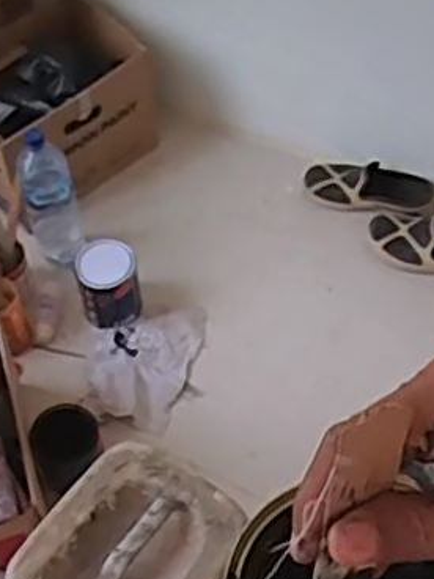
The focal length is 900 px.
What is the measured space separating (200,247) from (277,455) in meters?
0.424

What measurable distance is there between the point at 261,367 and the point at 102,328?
11.26 inches

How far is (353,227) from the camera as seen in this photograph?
1.680 m

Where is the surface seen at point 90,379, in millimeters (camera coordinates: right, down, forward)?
(-216, 154, 1523)

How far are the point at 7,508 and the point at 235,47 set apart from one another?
95.0 cm

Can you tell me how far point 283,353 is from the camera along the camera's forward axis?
1.564m

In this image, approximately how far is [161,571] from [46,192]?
0.762m

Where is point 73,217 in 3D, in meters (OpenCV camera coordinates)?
(-0.261, -0.129, 1.636)

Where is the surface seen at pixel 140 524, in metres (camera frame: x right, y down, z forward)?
(-0.084, 0.260, 0.980)

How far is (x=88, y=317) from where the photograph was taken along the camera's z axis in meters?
1.594

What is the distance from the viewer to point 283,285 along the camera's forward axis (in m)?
1.622

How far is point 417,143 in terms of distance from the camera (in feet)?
5.438

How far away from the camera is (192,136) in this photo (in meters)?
1.796

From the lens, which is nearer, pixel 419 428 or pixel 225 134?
pixel 419 428

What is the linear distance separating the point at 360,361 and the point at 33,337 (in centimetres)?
56.8

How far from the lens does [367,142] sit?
67.21 inches

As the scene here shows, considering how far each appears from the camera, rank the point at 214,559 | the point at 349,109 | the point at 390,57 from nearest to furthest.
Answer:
the point at 214,559 → the point at 390,57 → the point at 349,109

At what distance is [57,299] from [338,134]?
602 mm

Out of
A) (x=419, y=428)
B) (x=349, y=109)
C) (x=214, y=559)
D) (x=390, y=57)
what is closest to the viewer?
(x=419, y=428)

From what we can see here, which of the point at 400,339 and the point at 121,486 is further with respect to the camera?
the point at 400,339

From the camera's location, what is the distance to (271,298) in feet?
5.284

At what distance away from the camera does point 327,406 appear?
4.939ft
